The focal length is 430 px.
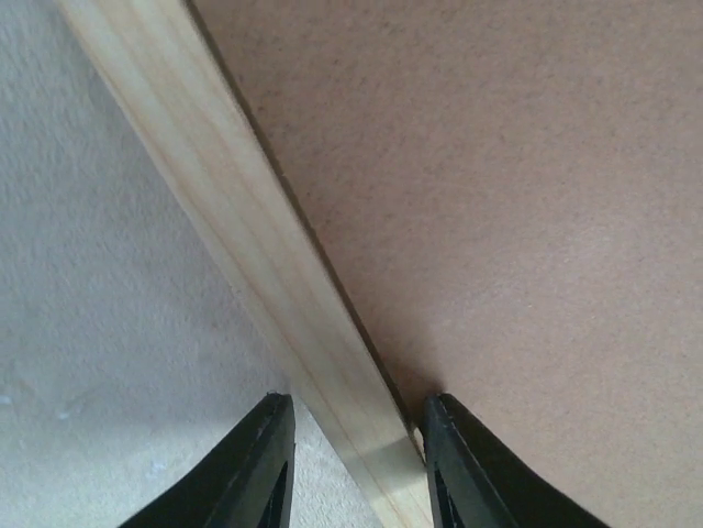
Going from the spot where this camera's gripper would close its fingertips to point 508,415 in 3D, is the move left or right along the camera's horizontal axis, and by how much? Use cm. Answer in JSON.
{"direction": "right", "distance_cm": 3.8}

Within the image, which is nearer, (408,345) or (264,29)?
(264,29)

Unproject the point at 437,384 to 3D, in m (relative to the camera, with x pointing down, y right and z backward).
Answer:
(0.029, 0.020, -0.103)

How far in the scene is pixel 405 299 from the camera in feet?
0.311

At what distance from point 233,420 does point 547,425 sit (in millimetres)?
80

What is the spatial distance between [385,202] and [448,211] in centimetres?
1.4

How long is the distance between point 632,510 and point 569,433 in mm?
39

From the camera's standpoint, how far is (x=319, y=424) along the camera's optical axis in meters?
0.098

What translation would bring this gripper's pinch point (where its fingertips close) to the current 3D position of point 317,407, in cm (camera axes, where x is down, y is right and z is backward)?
(-0.2, -0.9, -0.1)

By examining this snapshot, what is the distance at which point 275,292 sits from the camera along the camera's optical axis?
8.8 cm

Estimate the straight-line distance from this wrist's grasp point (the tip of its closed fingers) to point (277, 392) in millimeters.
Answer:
20

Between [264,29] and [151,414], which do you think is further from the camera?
[151,414]

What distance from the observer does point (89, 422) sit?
3.81 inches

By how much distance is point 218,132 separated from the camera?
7.9cm

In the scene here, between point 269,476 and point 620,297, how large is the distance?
87 mm

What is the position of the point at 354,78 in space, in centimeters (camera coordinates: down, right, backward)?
(-3.4, 0.0, -7.9)

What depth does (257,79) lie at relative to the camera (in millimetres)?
77

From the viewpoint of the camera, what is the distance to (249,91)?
0.256 feet

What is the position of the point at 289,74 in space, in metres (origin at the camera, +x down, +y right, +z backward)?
(-0.035, -0.012, -0.078)

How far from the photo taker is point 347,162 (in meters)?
0.084

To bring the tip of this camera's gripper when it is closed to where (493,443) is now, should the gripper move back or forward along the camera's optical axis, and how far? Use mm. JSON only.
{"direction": "back", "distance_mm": 29}

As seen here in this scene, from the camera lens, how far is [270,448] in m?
0.076
